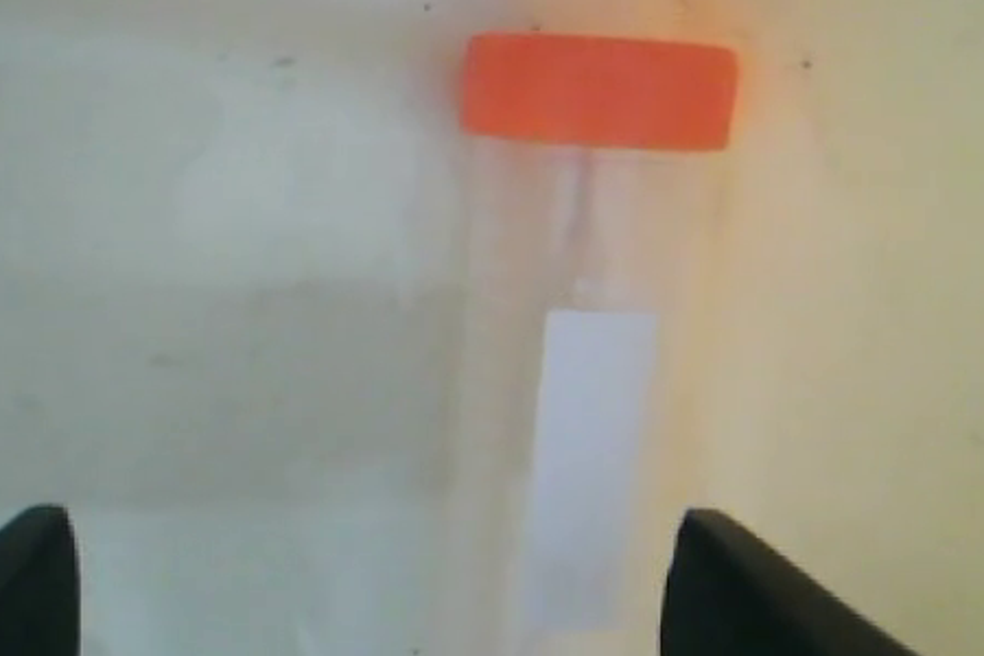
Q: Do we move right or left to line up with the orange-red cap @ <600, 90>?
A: Should be right.
